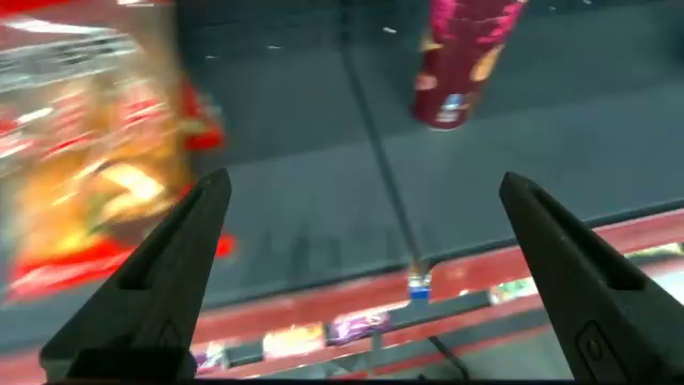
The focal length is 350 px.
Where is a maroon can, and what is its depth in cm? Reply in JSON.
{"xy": [471, 22], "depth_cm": 27.1}
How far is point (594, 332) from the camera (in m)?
0.08
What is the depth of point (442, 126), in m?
0.37
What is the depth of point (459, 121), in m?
0.37
